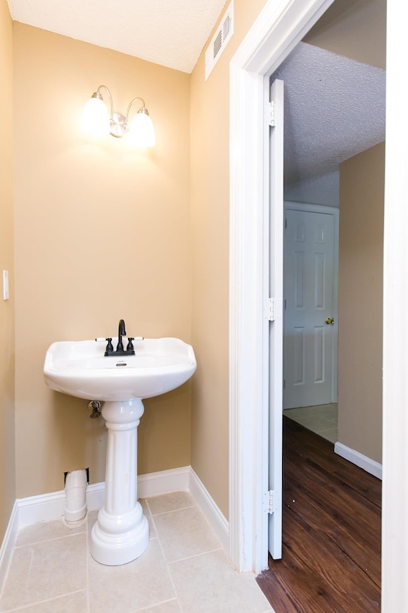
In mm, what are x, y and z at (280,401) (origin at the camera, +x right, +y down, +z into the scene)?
(325, 403, 1372)

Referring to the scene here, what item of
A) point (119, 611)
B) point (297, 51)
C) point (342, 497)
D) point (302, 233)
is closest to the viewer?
point (119, 611)

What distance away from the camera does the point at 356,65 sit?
58.7 inches

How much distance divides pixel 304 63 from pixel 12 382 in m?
2.03

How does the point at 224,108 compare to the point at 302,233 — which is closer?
the point at 224,108

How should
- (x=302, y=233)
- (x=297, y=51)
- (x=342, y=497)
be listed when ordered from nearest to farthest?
1. (x=297, y=51)
2. (x=342, y=497)
3. (x=302, y=233)

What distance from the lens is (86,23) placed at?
1521 millimetres

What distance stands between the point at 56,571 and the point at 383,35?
265cm

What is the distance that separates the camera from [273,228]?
1.34m

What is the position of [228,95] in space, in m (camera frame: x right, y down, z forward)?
(0.11, -0.92, 1.39)

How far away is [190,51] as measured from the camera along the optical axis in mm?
1688

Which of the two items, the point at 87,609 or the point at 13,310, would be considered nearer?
the point at 87,609

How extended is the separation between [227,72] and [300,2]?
19.4 inches

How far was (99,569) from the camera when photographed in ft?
4.38

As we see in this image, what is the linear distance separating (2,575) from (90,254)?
140 centimetres

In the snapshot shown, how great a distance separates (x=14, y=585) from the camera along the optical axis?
125cm

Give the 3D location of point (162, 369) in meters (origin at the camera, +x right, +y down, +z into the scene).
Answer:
(-0.17, 0.25, 1.26)

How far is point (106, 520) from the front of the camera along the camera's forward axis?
4.67 ft

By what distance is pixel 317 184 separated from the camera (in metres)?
2.96

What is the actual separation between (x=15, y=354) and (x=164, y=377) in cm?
83

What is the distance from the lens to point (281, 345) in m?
1.37

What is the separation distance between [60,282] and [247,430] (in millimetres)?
1153

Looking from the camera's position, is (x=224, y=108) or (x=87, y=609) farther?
(x=224, y=108)
